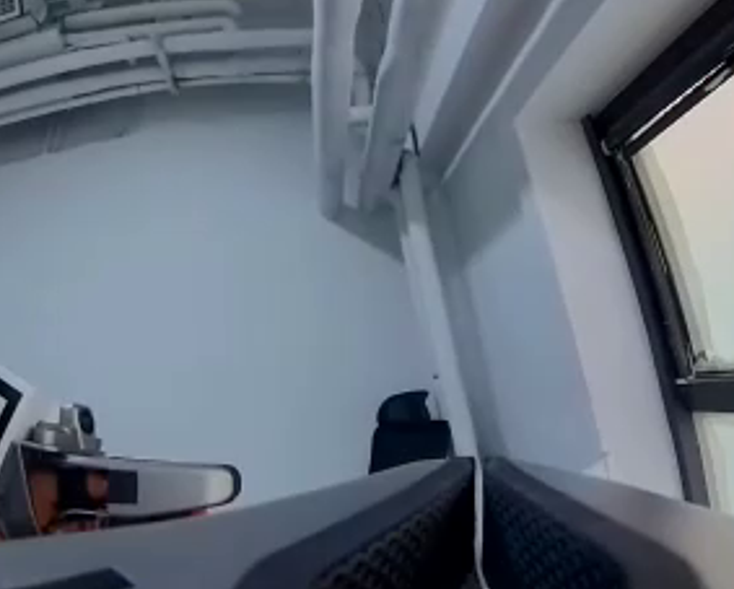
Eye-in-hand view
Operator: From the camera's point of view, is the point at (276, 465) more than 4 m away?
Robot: no
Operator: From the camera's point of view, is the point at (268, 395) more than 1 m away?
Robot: yes
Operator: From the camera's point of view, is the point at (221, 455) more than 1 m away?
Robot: yes
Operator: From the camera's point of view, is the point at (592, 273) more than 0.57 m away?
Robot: yes
